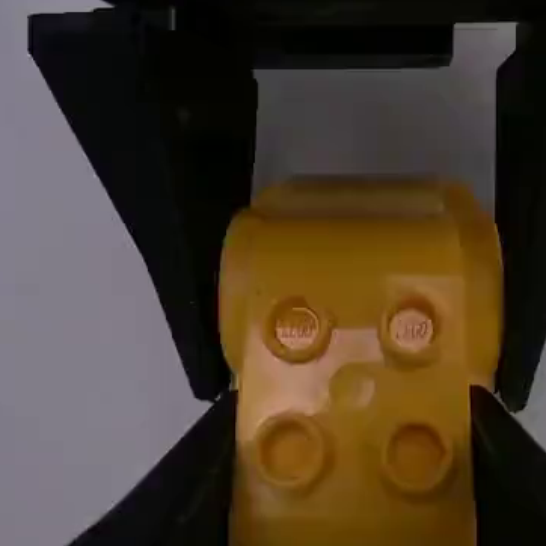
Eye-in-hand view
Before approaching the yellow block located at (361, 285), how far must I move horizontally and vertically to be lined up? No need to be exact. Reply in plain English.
The end effector points straight at the yellow block located at (361, 285) after shifting 0 mm right and 25 mm up.

